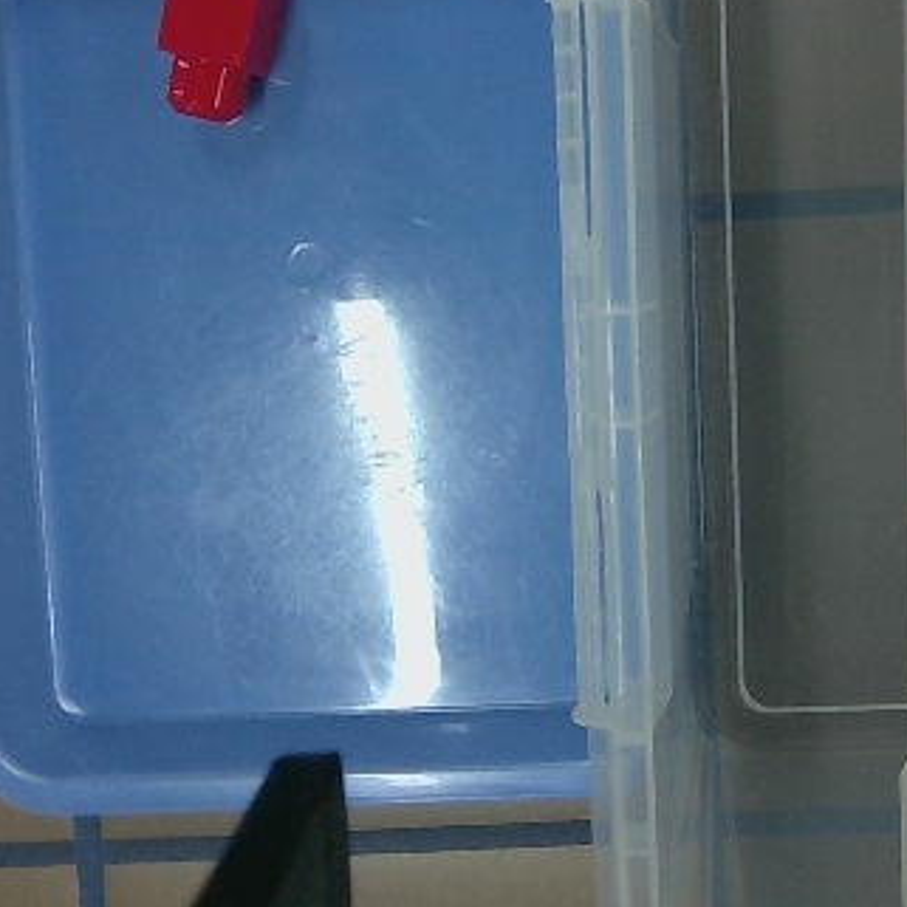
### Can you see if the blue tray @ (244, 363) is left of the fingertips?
Yes

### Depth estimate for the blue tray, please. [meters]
0.492m

